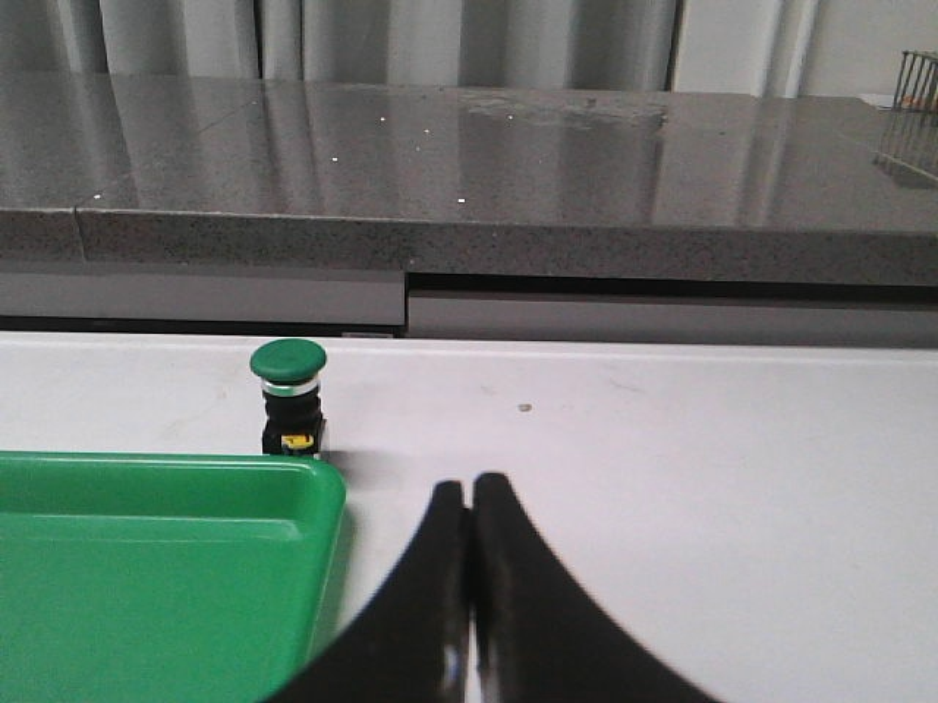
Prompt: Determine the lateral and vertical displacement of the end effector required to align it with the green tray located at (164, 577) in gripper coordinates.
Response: 14.4 cm to the left and 15.4 cm down

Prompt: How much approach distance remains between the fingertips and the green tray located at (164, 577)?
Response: 17.9 cm

